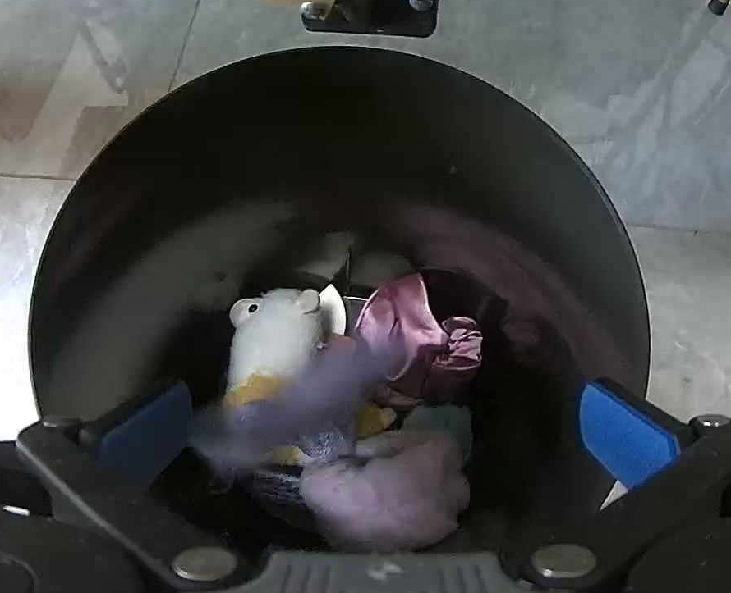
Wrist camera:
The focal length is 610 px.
(1) At which pixel can you see the black bin, and how far away, in cm?
Solution: (308, 130), 27.7 centimetres
(2) 30 centimetres — is the crumpled pink-purple satin cloth closer than that to the camera?
Solution: No.
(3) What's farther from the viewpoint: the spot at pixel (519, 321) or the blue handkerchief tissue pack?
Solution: Not in view.
(4) What's the depth to the white plush toy (cm)?
Solution: About 39.8 centimetres.
